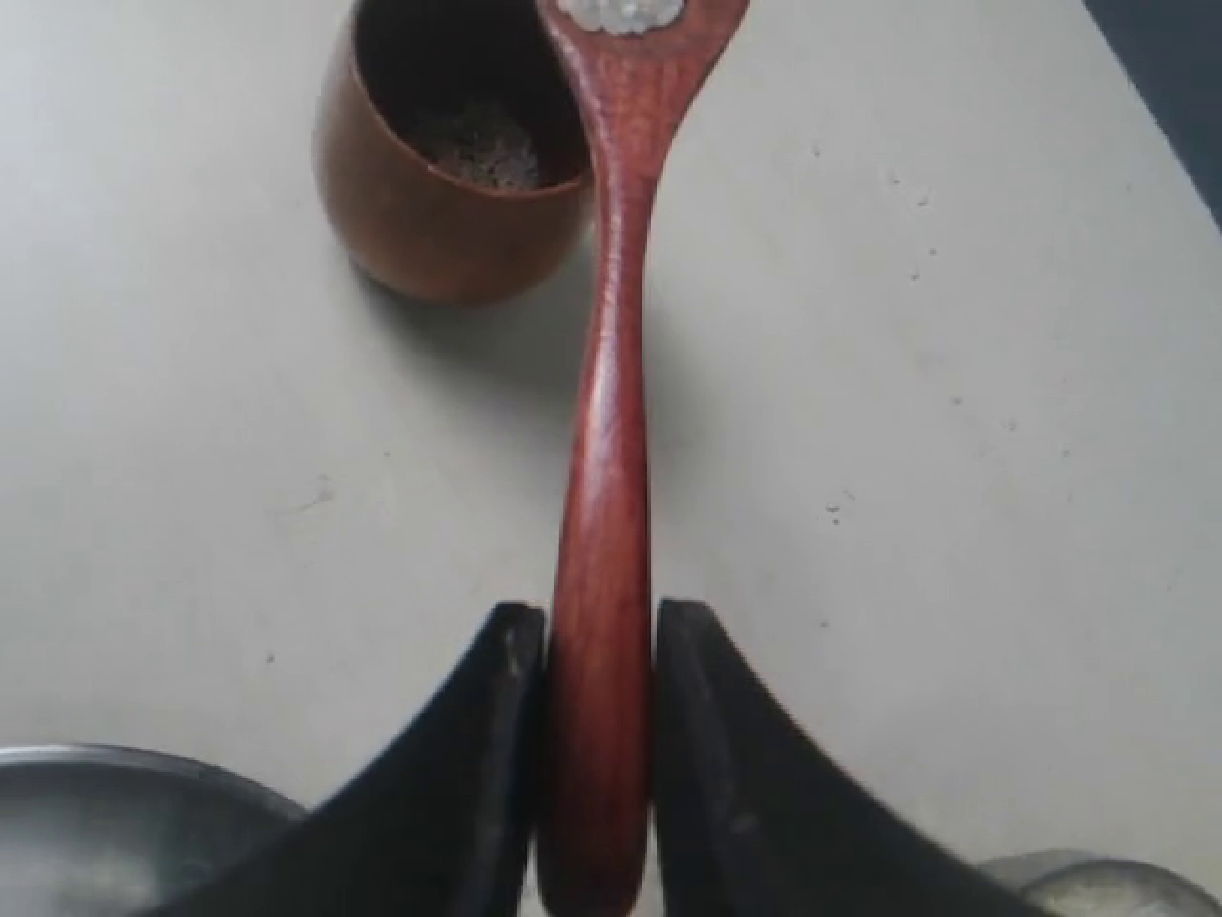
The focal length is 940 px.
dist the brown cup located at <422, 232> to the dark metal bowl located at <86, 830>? roughly 15.1 centimetres
